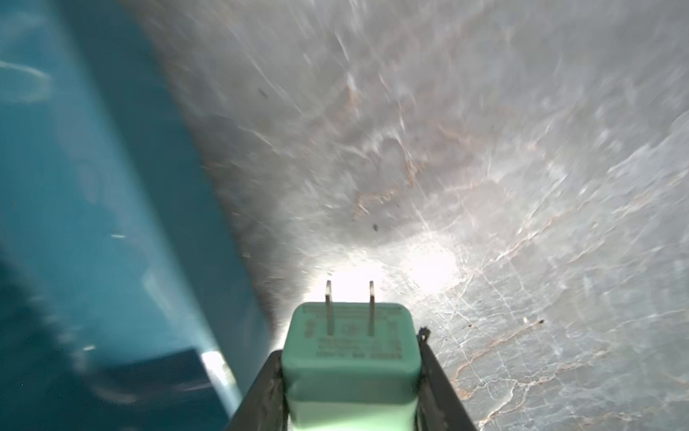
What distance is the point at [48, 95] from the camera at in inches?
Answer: 6.0 inches.
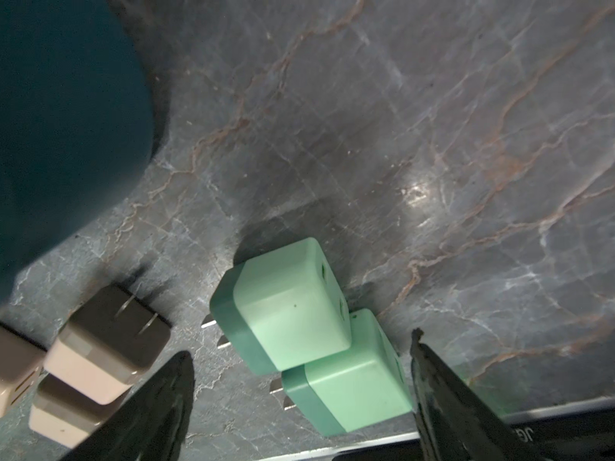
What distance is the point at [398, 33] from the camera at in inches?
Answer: 3.1 inches.
